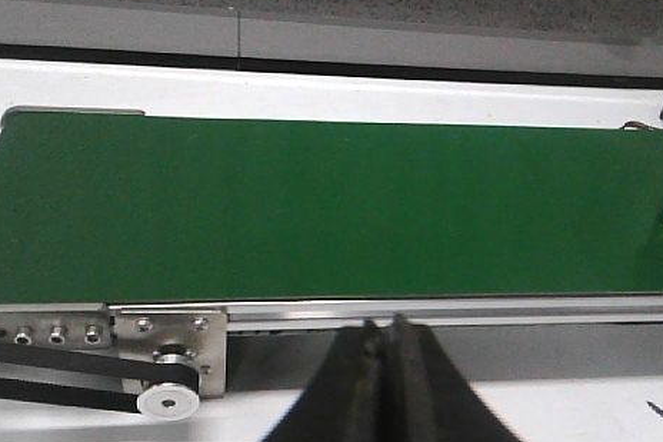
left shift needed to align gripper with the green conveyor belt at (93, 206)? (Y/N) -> Y
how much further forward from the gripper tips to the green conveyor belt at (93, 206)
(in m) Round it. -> 0.25 m
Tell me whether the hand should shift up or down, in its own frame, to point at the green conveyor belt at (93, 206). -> down
